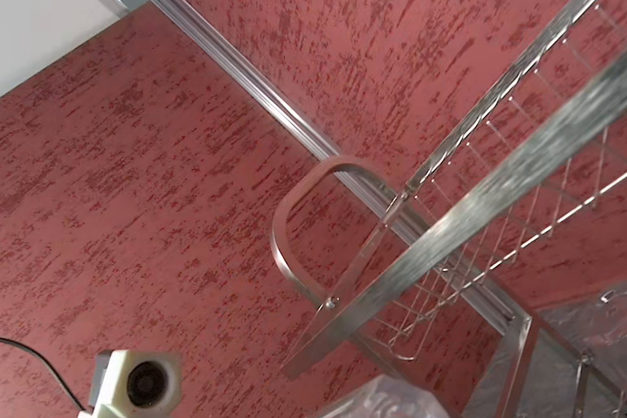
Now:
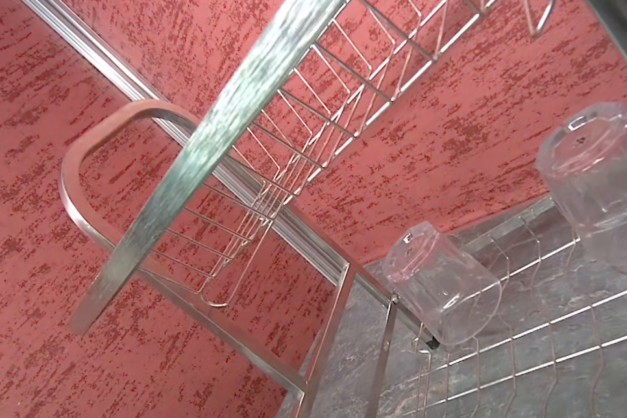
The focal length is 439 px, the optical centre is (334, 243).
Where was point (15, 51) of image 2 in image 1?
[218, 112]
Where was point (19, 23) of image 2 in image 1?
[221, 88]
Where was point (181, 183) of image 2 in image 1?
[416, 263]
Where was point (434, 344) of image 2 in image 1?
out of view
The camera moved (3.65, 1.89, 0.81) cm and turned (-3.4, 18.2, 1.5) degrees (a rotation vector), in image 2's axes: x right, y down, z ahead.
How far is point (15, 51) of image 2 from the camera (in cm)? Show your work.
Same point in image 1: (218, 112)
Lens distortion: small, but non-square pixels can throw off triangulation
Estimated depth ≈ 72.6 cm
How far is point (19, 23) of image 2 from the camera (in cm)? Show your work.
Same point in image 1: (221, 88)
Lens distortion: small, but non-square pixels can throw off triangulation
Estimated depth ≈ 73.8 cm
